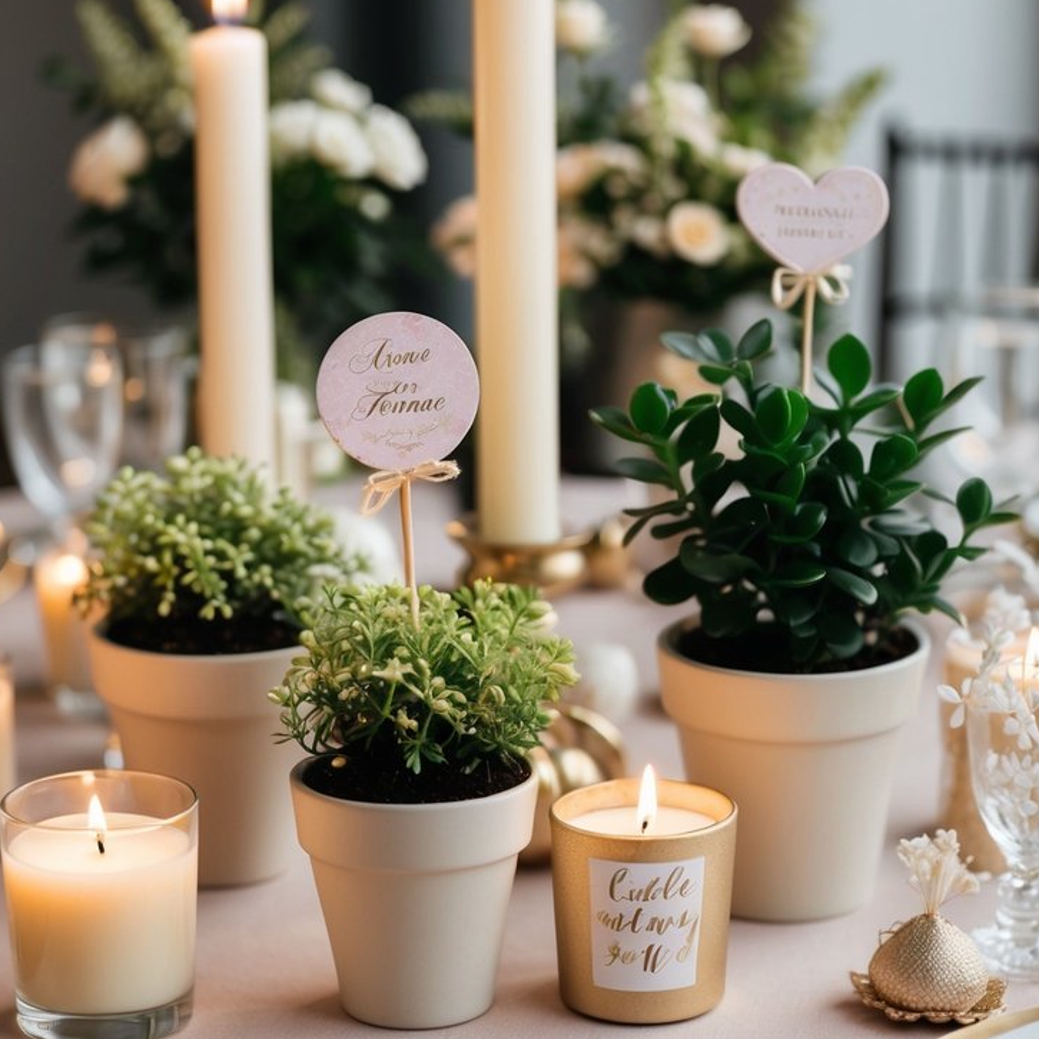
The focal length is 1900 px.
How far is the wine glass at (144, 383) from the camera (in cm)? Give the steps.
Opposite edges: (41, 339), (189, 339)
Physical size ≈ 11.2 cm
Size in the image = 189 − 41 = 148 px
Distance = focal length × physical size / size in the image = 1900 × 11.2 / 148 = 143.8 cm
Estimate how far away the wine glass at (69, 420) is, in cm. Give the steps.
Opposite edges: (68, 326), (66, 541)
Physical size ≈ 15.9 cm
Size in the image = √((68 − 66)² + (541 − 326)²) = 215 px
Distance = focal length × physical size / size in the image = 1900 × 15.9 / 215 = 140.5 cm
